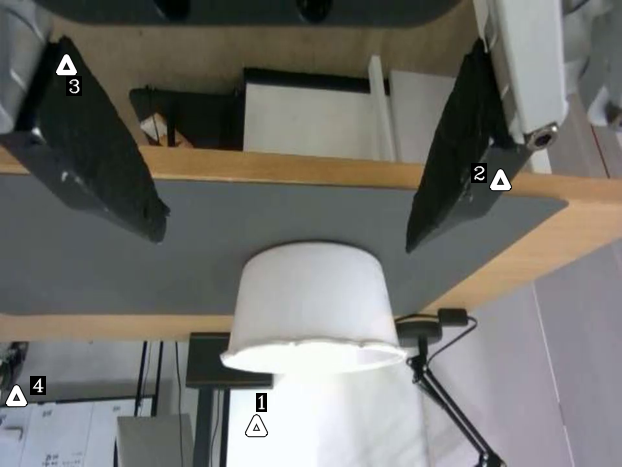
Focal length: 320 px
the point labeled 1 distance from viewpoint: 83.6 cm
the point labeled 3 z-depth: 8.2 cm
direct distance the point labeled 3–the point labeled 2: 11.9 cm
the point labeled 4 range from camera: 265.1 cm
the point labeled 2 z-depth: 8.7 cm
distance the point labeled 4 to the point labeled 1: 303.3 cm
